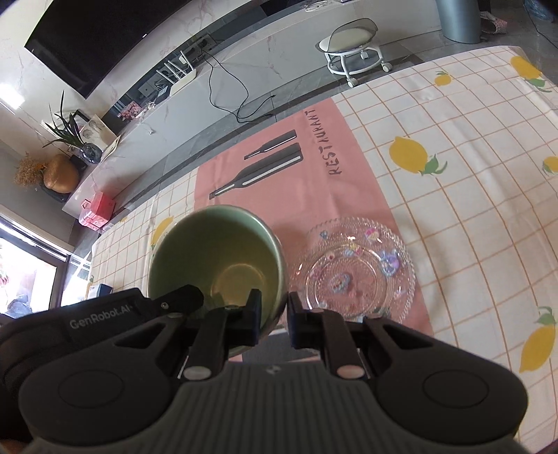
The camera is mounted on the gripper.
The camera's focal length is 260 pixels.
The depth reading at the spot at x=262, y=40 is 1014 mm.
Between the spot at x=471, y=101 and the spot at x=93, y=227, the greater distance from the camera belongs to the spot at x=93, y=227.
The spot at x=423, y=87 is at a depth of 316 mm.
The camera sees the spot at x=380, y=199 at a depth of 282 mm.
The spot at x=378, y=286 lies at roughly 244 mm from the camera.
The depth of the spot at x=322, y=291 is 272 mm.
